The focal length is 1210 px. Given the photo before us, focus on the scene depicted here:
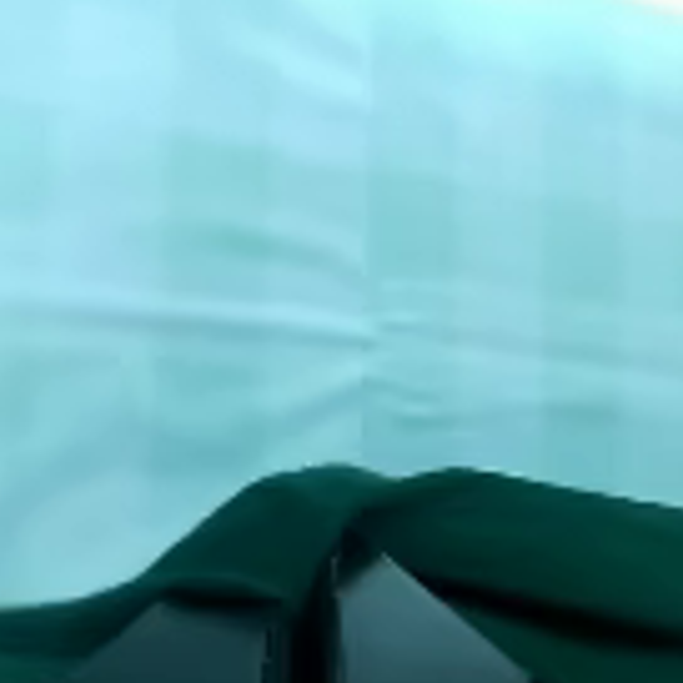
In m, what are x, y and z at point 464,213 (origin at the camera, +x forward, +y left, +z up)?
(0.454, -0.046, 0.048)

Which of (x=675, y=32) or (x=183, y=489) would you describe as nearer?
(x=183, y=489)

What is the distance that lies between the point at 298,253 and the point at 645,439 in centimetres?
16.0

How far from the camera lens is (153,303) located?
0.396m

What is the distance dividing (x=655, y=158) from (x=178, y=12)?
0.206 m

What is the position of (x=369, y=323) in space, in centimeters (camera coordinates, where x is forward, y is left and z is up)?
(43.0, -1.0, 0.6)

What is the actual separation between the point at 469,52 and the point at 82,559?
239mm

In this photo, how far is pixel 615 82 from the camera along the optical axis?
49.5cm

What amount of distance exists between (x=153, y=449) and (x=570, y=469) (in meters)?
0.164

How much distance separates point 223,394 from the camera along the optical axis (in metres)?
0.402

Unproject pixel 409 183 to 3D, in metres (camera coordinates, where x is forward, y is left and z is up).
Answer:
(0.446, -0.025, 0.058)

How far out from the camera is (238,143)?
41.8 cm

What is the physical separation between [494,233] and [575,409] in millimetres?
74

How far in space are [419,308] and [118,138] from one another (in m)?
0.123

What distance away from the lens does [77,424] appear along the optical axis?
0.379 metres

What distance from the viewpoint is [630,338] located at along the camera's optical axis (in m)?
0.481

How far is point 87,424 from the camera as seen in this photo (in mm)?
380

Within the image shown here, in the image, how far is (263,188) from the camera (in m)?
0.420

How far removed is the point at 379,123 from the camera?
44.4 centimetres
